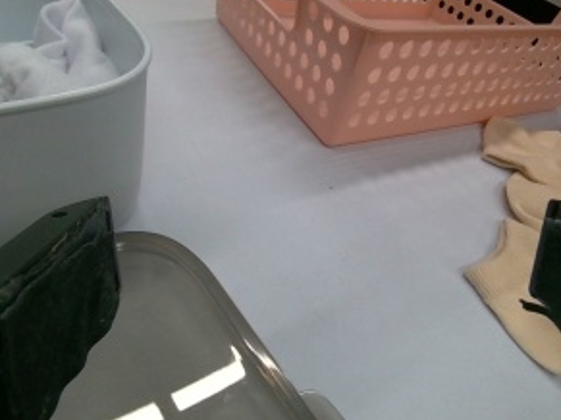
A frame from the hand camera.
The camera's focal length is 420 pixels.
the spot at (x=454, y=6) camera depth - 18 in
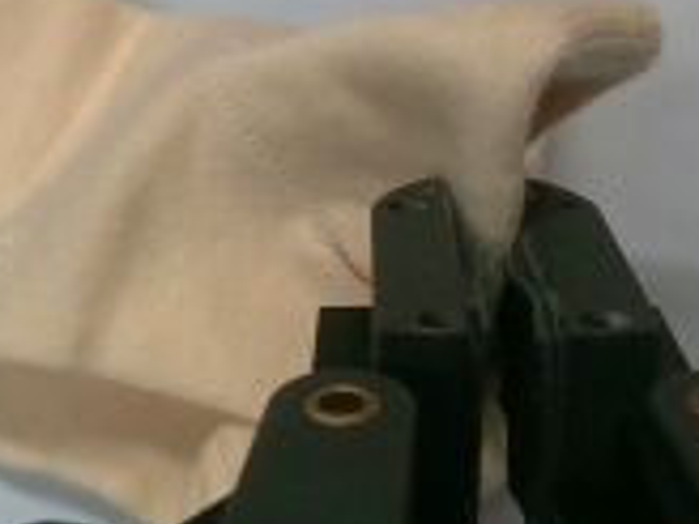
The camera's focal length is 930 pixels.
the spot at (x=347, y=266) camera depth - 5 in
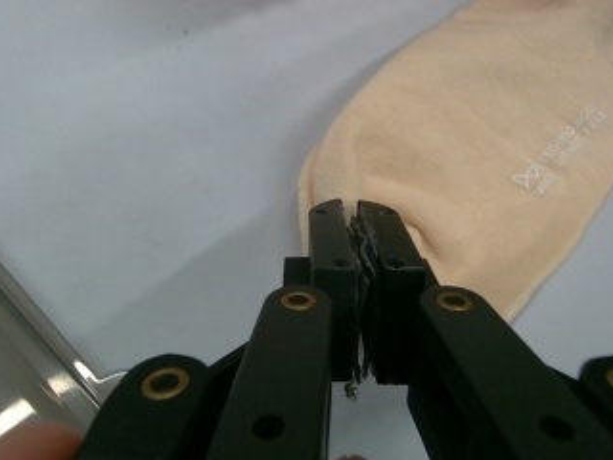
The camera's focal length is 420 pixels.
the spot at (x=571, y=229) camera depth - 6 in
